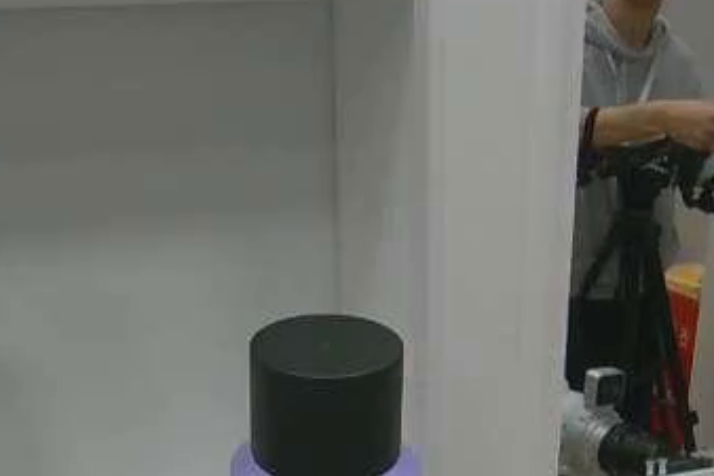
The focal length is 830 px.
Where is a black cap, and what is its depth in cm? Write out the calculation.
Position in the image: (324, 369)
Opposite edges: (252, 400), (400, 400)
Size in pixels = 400 − 252 = 148 px
Actual size ≈ 3.1 cm
Distance = focal length × actual size ÷ size in pixels = 830 × 3.1 ÷ 148 = 17.4 cm
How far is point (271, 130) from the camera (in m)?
0.335
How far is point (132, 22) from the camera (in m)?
0.311
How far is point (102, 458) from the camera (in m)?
0.361
